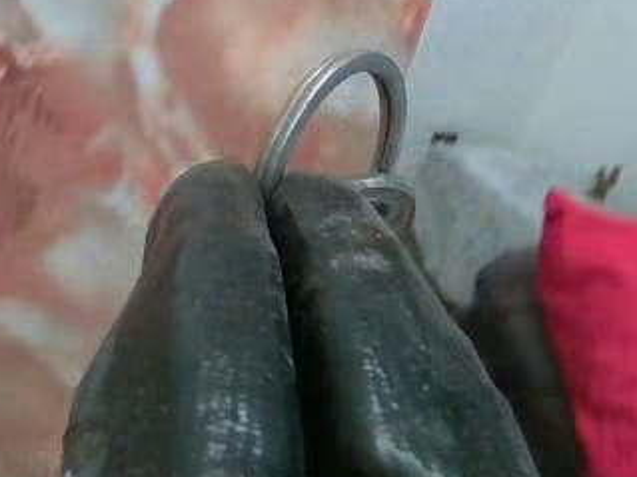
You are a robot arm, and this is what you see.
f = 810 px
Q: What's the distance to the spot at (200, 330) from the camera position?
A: 6.1 centimeters
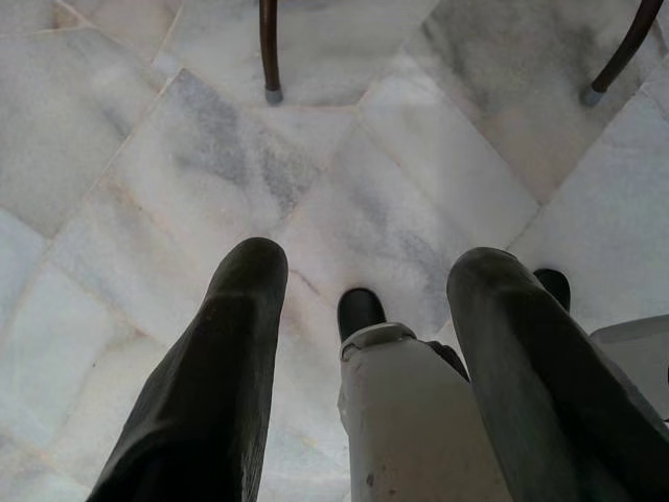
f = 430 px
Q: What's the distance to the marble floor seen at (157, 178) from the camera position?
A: 61.5 centimeters
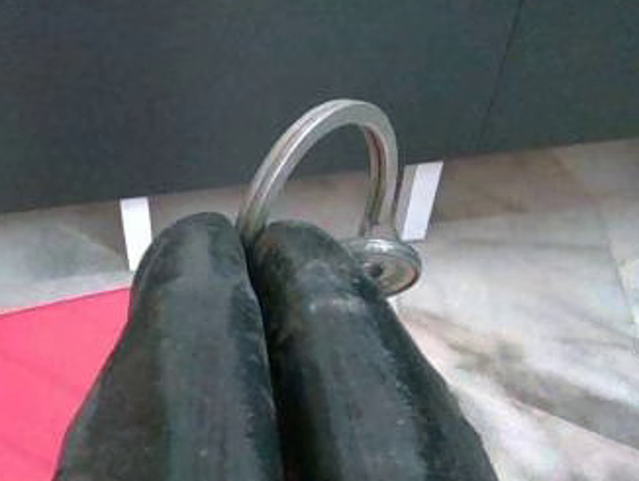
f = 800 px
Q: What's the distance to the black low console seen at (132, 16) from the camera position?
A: 66.3 centimeters
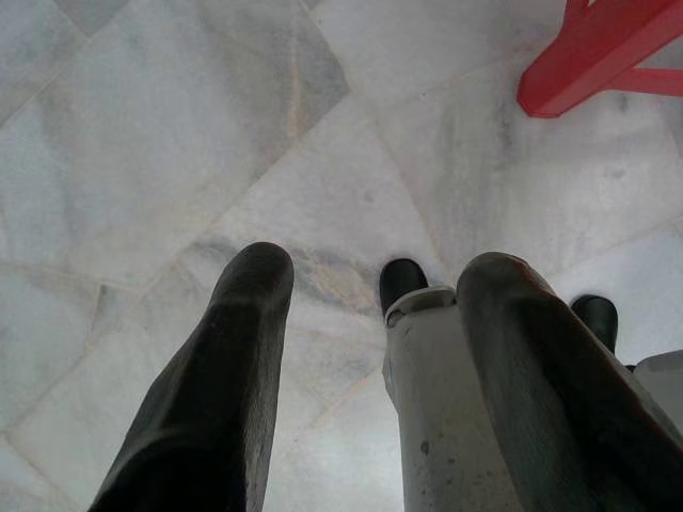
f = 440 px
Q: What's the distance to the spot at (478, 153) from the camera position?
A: 60.7 centimeters
